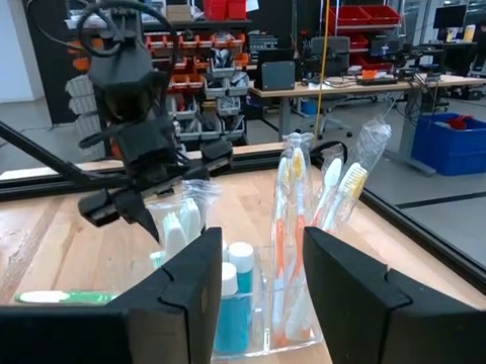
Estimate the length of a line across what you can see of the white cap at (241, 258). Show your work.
Actual span ~ 2.9 cm
Opposite edges: (241, 242), (241, 272)
Apparent span = 272 - 242 = 30 px
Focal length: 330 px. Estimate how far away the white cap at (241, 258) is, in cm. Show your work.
Depth = focal length * actual span / apparent span = 330 * 2.9 / 30 = 31.9 cm
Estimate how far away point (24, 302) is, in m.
0.38
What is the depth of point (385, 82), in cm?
257.9
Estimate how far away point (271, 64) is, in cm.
227.3
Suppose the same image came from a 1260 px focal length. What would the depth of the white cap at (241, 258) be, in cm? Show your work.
Depth = focal length * actual span / apparent span = 1260 * 2.9 / 30 = 121.8 cm
